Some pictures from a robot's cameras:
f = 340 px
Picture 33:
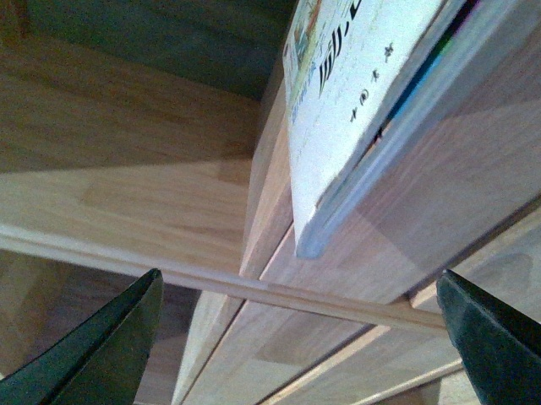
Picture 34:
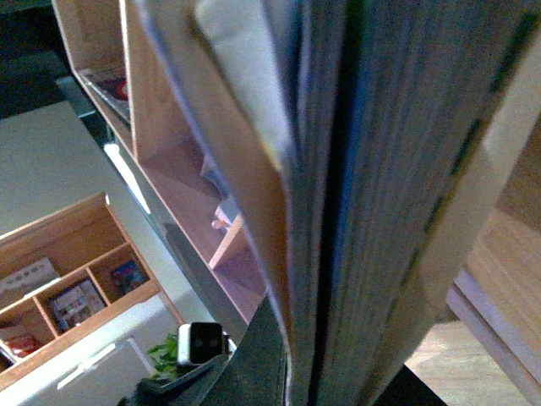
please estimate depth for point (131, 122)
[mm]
689mm.

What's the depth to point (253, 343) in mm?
71mm.

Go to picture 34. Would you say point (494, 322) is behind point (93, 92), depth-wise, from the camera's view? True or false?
False.

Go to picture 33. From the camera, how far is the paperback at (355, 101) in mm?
102mm.

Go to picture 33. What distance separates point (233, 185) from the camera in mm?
382mm.

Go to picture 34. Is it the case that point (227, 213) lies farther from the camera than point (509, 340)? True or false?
True.

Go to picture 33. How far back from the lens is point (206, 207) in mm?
347mm.

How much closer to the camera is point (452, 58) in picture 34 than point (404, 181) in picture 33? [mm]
147mm.

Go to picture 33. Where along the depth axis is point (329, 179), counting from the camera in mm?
107mm.

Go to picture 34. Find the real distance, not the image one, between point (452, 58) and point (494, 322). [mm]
274mm.

